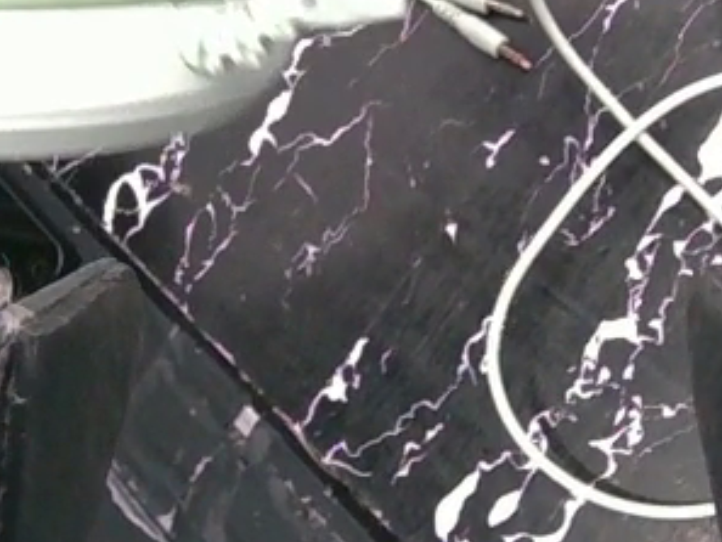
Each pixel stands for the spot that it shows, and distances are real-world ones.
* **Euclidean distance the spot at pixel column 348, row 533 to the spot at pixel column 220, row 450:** 6.6 centimeters
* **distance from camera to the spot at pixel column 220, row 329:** 43.6 centimeters
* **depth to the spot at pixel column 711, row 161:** 34.5 centimeters
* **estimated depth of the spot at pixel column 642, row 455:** 34.5 centimeters
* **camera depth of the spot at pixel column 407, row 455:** 38.8 centimeters
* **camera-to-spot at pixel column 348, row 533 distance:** 39.9 centimeters
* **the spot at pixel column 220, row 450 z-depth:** 43.2 centimeters
